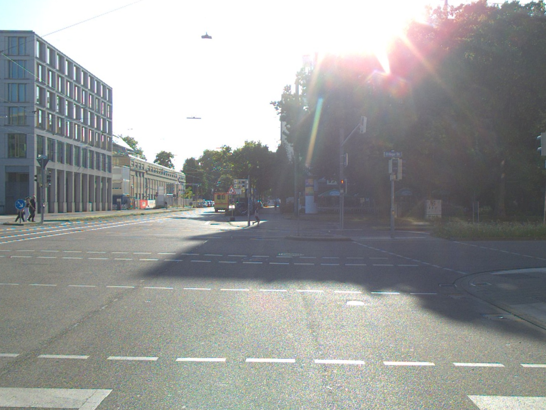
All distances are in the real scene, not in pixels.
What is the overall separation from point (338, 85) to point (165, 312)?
38893 mm

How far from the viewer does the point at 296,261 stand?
54.4 feet

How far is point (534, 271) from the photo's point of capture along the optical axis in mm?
13859

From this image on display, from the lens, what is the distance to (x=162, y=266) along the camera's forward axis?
588 inches

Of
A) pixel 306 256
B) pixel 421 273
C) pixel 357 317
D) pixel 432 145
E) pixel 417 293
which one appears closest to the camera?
pixel 357 317

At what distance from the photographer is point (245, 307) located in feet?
30.9

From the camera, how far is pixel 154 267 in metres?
14.7

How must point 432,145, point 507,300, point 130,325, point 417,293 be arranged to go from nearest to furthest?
1. point 130,325
2. point 507,300
3. point 417,293
4. point 432,145

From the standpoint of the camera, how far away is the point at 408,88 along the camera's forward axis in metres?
42.8

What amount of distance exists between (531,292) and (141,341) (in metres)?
7.26

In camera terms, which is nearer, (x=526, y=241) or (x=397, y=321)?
(x=397, y=321)

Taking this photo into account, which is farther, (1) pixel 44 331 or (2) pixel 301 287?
(2) pixel 301 287

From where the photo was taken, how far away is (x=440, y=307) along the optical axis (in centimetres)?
967

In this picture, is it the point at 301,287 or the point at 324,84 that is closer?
the point at 301,287

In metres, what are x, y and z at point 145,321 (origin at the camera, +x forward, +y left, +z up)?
(8.18, 1.68, -1.46)

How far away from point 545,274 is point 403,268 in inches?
133

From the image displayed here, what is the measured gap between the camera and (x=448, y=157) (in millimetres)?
43787

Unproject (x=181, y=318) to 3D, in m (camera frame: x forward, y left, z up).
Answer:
(8.47, 1.25, -1.48)

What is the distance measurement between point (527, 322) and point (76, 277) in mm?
8501

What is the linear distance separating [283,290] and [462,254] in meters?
9.48

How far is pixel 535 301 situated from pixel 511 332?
259 centimetres

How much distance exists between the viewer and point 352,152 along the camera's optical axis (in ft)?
147

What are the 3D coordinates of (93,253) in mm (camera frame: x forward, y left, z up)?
(18412, 5301, -1356)
